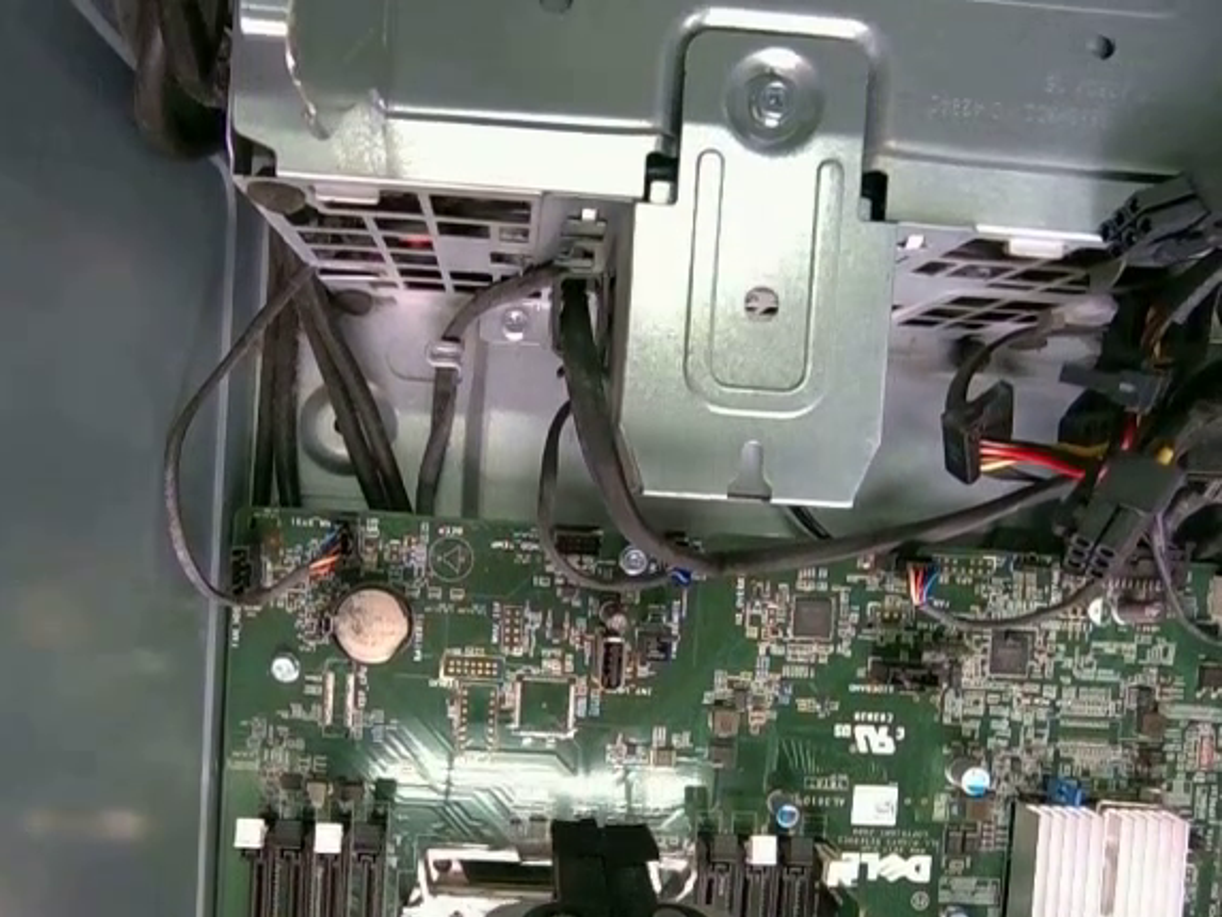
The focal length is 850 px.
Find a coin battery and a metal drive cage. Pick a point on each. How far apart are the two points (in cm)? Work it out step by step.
Coin battery: pixel (372, 623), depth: about 22.7 cm
Metal drive cage: pixel (775, 280), depth: about 15.1 cm
Difference across the image: about 11.2 cm
Depth difference = 22.7 - 15.1 = 7.6 cm
Total distance = sqrt(difference across the image^2 + depth difference^2) = sqrt(11.2^2 + 7.6^2) = 13.5 cm
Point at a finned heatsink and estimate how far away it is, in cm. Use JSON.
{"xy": [1095, 875], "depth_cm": 23.4}
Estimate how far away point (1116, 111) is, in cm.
15.3
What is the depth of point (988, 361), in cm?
24.9
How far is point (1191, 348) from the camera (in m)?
0.160
